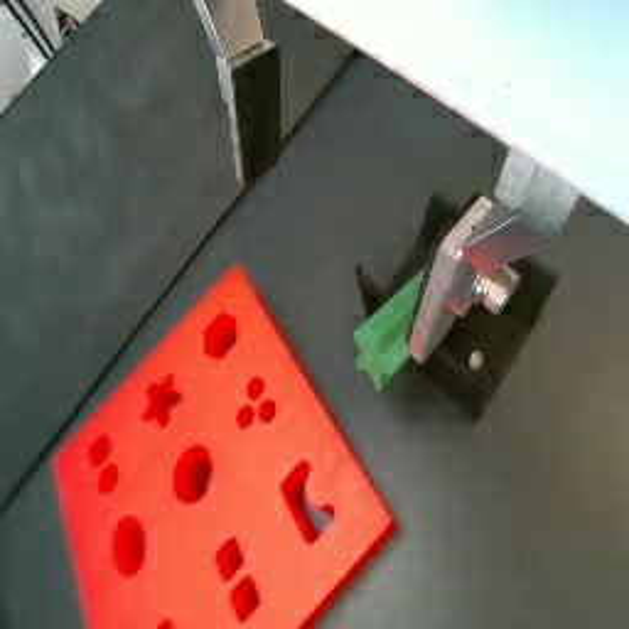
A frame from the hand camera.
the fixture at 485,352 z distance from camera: 33.0 centimetres
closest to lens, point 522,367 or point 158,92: Point 522,367
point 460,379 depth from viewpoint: 28.4 centimetres
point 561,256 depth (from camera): 34.5 centimetres
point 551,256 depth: 34.8 centimetres
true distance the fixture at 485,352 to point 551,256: 9.6 centimetres
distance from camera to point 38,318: 41.9 centimetres
